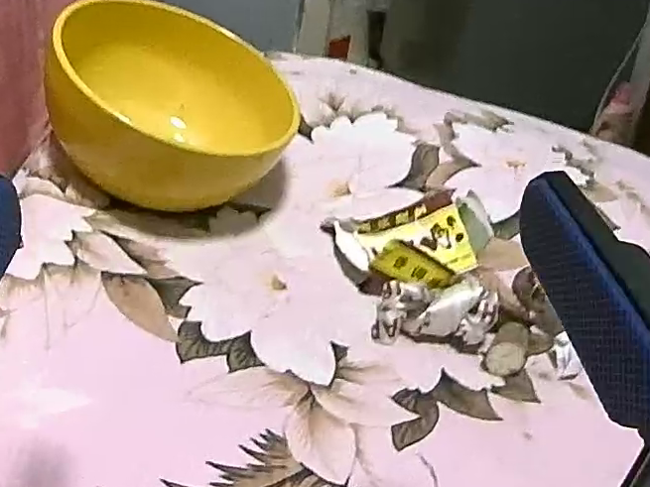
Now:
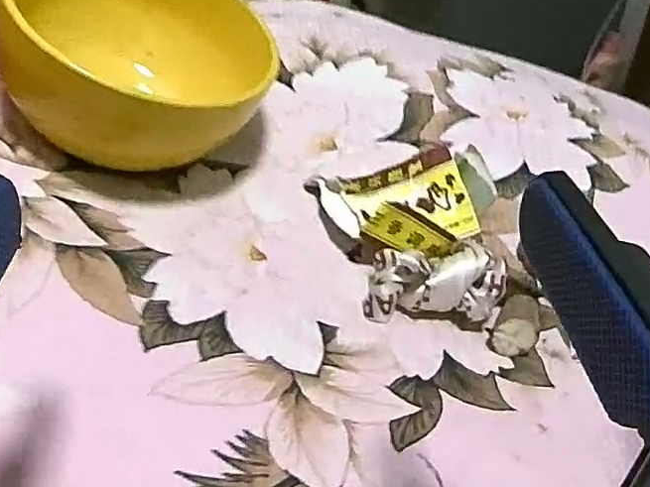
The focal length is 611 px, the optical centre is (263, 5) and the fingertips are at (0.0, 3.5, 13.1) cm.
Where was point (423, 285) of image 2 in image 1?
[424, 312]
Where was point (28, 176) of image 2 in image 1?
[76, 213]
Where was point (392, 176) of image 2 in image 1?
[399, 218]
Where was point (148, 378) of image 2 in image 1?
[183, 385]
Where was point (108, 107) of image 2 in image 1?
[146, 153]
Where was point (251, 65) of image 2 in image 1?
[274, 119]
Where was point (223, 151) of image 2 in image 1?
[249, 195]
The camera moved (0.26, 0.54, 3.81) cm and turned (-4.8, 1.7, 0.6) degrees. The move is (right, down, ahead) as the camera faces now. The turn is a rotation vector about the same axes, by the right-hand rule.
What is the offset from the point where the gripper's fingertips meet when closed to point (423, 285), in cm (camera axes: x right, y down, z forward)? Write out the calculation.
Same point in image 1: (424, 312)
Lens distortion: too large to triangulate
Depth ≈ 22.0 cm
Right of the camera ≈ 6.4 cm
Down from the camera ≈ 11.2 cm
From the fingertips = (right, down, depth) − fingertips = (6.4, 11.2, 22.0) − (0.0, 3.5, 13.1) = (6.4, 7.7, 8.9) cm
Between the fingers? no
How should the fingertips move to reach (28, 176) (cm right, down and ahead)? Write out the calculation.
Same point in image 1: (76, 213)
Lens distortion: too large to triangulate
Depth ≈ 23.8 cm
Right of the camera ≈ -9.9 cm
Down from the camera ≈ 7.2 cm
From the fingertips = (right, down, depth) − fingertips = (-9.9, 7.2, 23.8) − (0.0, 3.5, 13.1) = (-9.9, 3.7, 10.7) cm
Between the fingers? no
